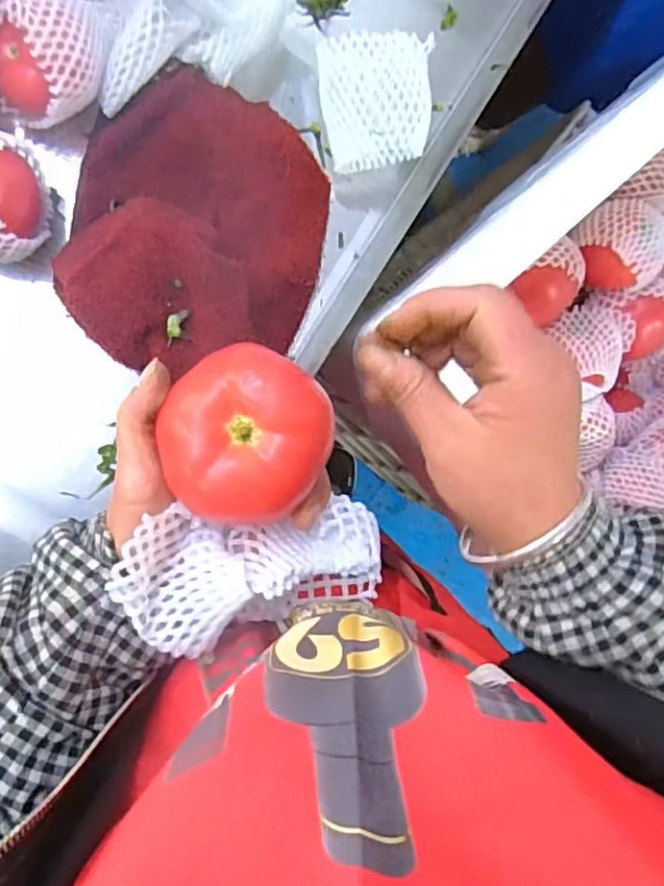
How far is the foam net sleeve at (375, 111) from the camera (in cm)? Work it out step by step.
Edges: (366, 30), (366, 172)
Actual size ≈ 10.0 cm
Size in the image = 172 - 30 = 142 px
Focal length ≈ 630 px
Distance = focal length × actual size / size in the image = 630 × 10.0 / 142 = 44.4 cm
